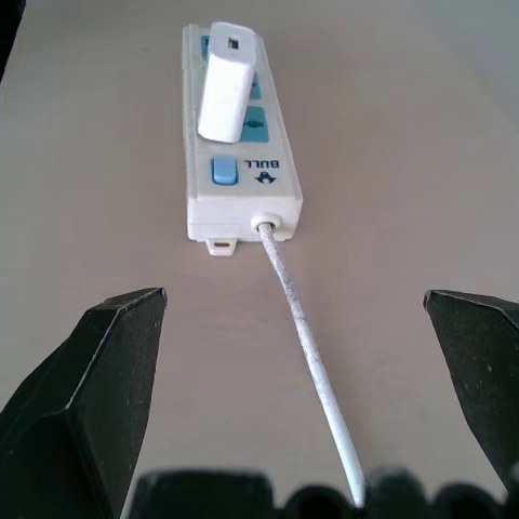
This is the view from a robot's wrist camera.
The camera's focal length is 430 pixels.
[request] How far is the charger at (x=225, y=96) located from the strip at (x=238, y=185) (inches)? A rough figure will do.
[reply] The real-world distance between the charger at (x=225, y=96) and the strip at (x=238, y=185) is approximately 2 inches.
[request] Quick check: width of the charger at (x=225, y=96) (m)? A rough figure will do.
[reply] The real-world width of the charger at (x=225, y=96) is close to 0.02 meters.
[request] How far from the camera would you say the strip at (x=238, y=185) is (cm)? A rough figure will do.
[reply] The strip at (x=238, y=185) lies at roughly 22 centimeters from the camera.
